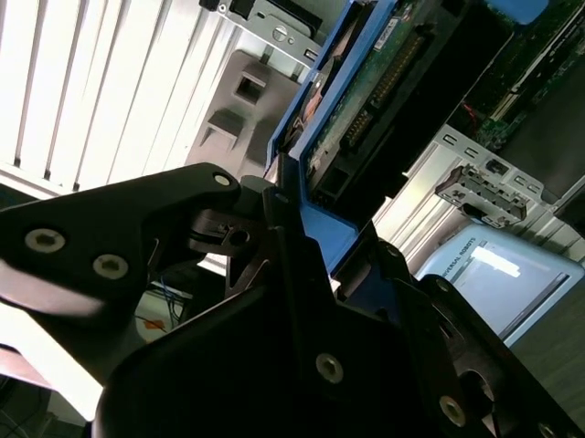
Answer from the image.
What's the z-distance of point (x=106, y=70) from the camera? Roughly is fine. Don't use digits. forty-two centimetres
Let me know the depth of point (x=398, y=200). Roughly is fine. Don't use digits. fifty centimetres
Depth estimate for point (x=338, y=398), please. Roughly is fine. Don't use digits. six centimetres
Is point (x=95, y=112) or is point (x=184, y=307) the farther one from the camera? point (x=184, y=307)
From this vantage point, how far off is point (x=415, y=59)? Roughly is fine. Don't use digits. eleven centimetres
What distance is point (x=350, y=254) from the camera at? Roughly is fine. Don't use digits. fourteen centimetres
